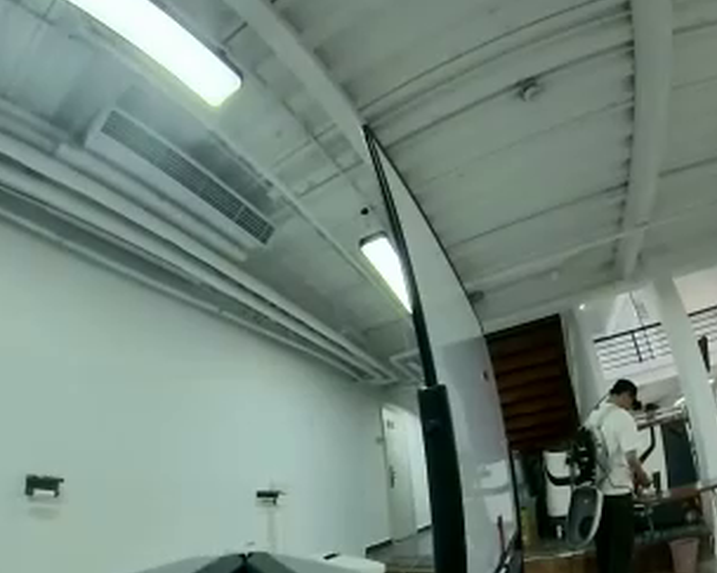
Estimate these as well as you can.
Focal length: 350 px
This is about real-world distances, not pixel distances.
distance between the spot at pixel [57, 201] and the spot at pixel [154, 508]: 173 centimetres.
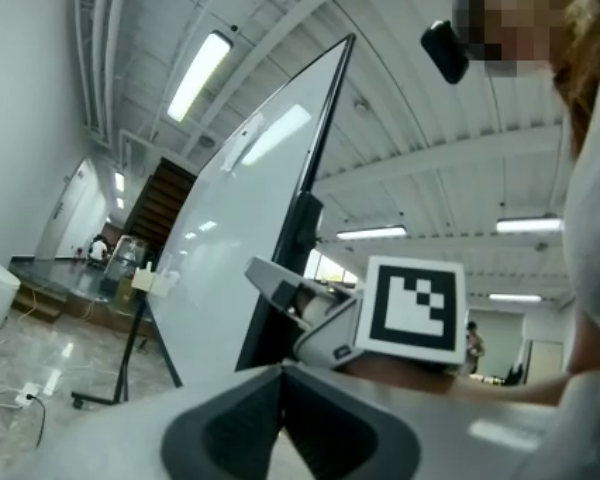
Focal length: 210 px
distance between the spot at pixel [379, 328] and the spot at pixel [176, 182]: 390 centimetres.
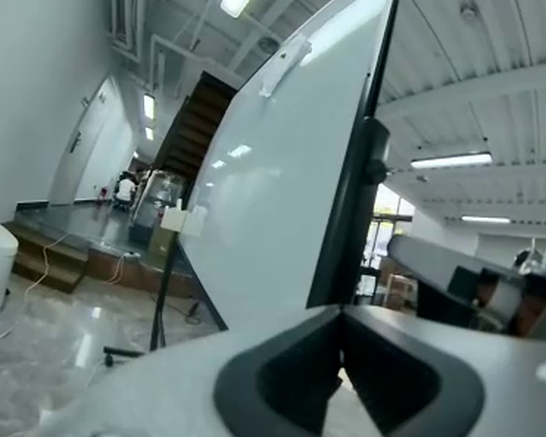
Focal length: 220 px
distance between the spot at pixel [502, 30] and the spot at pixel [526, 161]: 211 centimetres.
